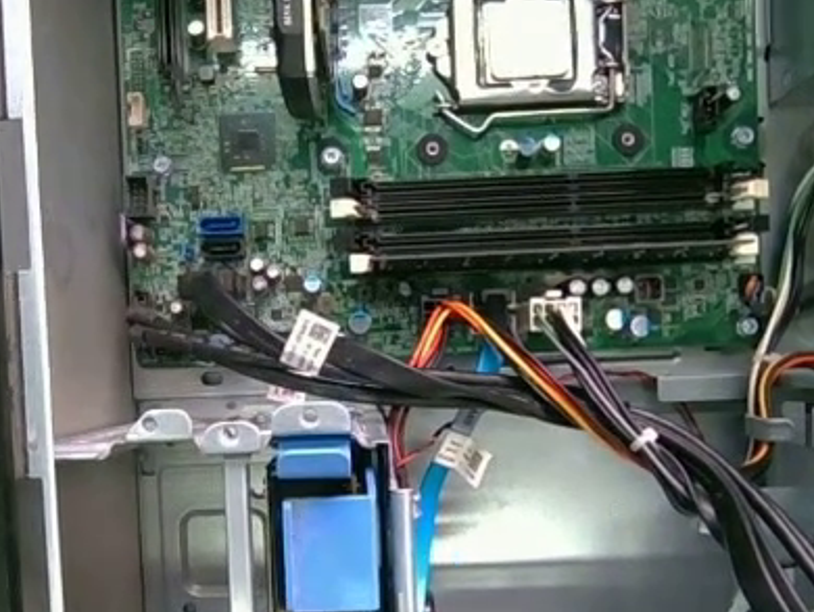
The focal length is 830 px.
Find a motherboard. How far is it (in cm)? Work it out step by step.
Pixel: (397, 107)
Opposite edges: (126, 127), (758, 127)
Size in pixels = 758 - 126 = 632 px
True size ~ 24.3 cm
Distance from the camera = focal length * true size / size in pixels = 830 * 24.3 / 632 = 31.9 cm
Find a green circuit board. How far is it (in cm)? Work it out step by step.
Pixel: (689, 13)
Opposite edges: (128, 127), (756, 127)
Size in pixels = 756 - 128 = 628 px
True size ~ 24.1 cm
Distance from the camera = focal length * true size / size in pixels = 830 * 24.1 / 628 = 31.9 cm
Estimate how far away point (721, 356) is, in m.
0.33
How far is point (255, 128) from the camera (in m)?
0.32
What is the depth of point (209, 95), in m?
0.32
